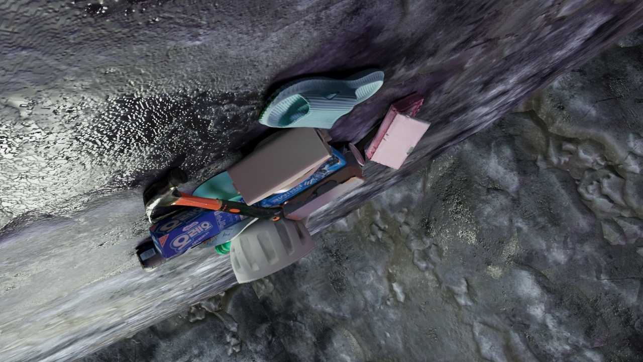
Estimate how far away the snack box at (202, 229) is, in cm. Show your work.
Edge pixels: (162, 256), (243, 216)
True span across the view ~ 19.1 cm
Apparent span = sqrt((243 - 162)**2 + (256 - 216)**2) = 90 px
Focal length ~ 460 px
Depth = focal length * true span / apparent span = 460 * 19.1 / 90 = 97.6 cm
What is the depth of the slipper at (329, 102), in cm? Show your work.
Edge pixels: (265, 102), (381, 86)
True span across the view ~ 19.1 cm
Apparent span = sqrt((381 - 265)**2 + (102 - 86)**2) = 117 px
Depth = focal length * true span / apparent span = 460 * 19.1 / 117 = 75.1 cm
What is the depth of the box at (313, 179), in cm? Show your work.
Edge pixels: (268, 206), (341, 152)
True span across the view ~ 22.3 cm
Apparent span = sqrt((341 - 268)**2 + (206 - 152)**2) = 91 px
Depth = focal length * true span / apparent span = 460 * 22.3 / 91 = 112.7 cm
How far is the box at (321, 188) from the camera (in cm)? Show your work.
Edge pixels: (284, 216), (359, 154)
True span across the view ~ 24.3 cm
Apparent span = sqrt((359 - 284)**2 + (216 - 154)**2) = 97 px
Depth = focal length * true span / apparent span = 460 * 24.3 / 97 = 115.2 cm
